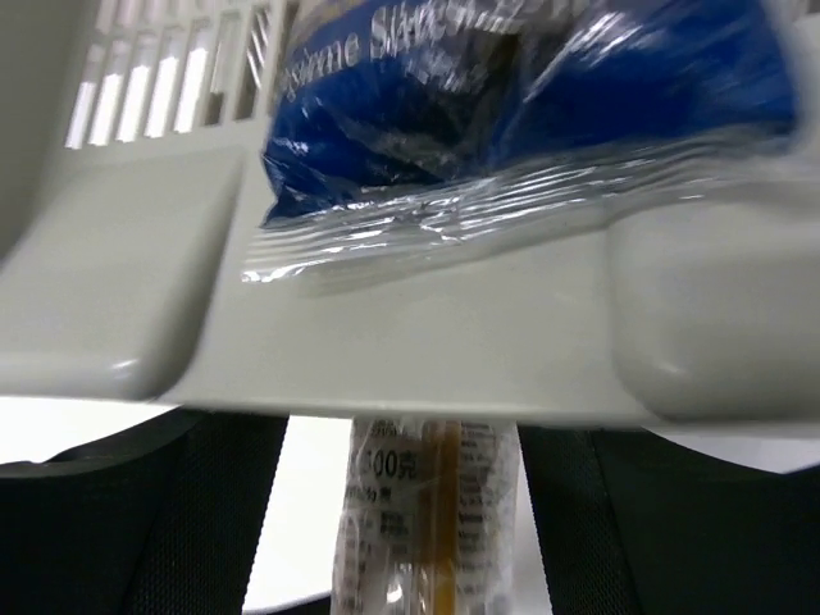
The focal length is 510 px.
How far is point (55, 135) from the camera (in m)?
0.142
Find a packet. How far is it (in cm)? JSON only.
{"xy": [428, 518], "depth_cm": 14.4}
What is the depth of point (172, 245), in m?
0.110
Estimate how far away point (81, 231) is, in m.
0.121
